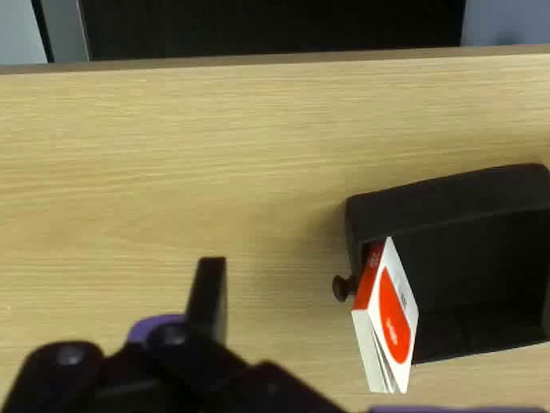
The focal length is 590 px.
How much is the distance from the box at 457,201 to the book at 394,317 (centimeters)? 10.6 centimeters
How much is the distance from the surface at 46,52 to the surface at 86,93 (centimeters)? 79.0 centimeters
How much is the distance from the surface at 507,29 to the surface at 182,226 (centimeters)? 69.1 centimeters
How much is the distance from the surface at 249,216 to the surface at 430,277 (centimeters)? 17.6 centimeters
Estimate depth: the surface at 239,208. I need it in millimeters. 508 millimeters
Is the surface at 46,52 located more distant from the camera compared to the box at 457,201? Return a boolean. True
